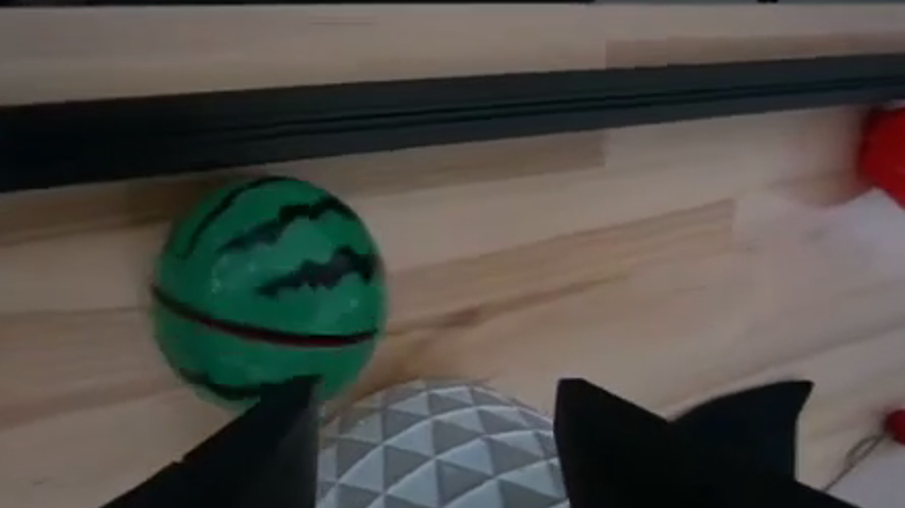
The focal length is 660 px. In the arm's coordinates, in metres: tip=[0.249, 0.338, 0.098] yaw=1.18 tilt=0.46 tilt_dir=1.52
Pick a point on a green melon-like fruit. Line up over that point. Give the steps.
Green melon-like fruit: at (267, 285)
Going straight down, the gripper lands at: (306, 326)
Offset right in the picture ≈ -0.009 m
Offset up in the picture ≈ 0.011 m
Picture right, in the arm's axes = (cos(yaw), sin(yaw)) = (cos(1.18), sin(1.18)) = (0.381, 0.925)
Picture up, in the arm's axes = (-sin(yaw), cos(yaw)) = (-0.925, 0.381)
Move = offset right × picture right + offset up × picture up = -0.009 × (0.381, 0.925) + 0.011 × (-0.925, 0.381) = (-0.014, -0.004) m
Goal = tip + move = (0.249, 0.338) + (-0.014, -0.004) = (0.235, 0.334) m
Length of the move = √((-0.014)² + (-0.004)²) = 0.015 m
Lined up before the move (within 0.02 m)? 0.015 < 0.02, so yes
